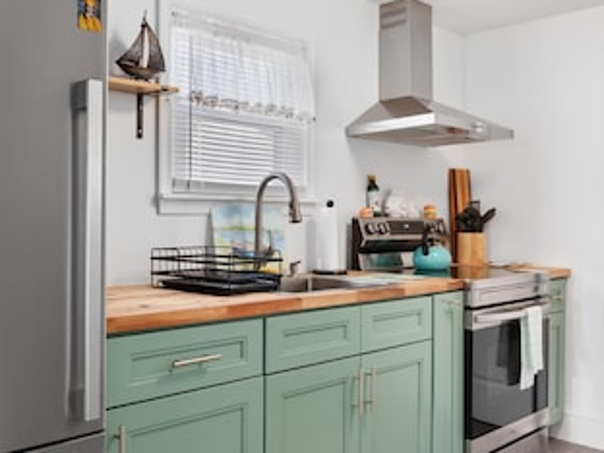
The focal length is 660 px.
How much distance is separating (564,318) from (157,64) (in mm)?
2630

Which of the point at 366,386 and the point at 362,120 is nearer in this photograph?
the point at 366,386

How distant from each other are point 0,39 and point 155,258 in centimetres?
129

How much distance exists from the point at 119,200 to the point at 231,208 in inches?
21.1

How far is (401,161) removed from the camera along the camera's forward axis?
3.77 m

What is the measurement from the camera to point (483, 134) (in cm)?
355

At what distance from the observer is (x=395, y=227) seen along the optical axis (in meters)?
3.46

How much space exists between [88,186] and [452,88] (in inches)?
124

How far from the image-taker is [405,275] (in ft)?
10.2

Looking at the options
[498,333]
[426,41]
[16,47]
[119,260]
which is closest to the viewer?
[16,47]

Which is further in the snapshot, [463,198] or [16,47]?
[463,198]

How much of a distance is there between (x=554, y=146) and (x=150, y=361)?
9.67ft

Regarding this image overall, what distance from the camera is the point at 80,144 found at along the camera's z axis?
1411 mm

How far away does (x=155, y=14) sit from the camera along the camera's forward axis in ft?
8.27

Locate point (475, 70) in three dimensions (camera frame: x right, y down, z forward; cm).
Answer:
(106, -96, 420)

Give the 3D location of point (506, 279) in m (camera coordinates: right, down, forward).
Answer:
(0.94, 0.25, 3.12)

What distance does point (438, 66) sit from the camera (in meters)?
4.03

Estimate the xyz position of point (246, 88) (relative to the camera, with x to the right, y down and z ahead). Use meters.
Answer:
(-0.24, -0.59, 2.82)

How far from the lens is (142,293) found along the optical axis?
2.17m

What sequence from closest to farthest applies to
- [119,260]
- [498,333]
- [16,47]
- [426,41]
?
1. [16,47]
2. [119,260]
3. [498,333]
4. [426,41]

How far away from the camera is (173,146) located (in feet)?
8.37

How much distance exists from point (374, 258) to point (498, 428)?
98 cm
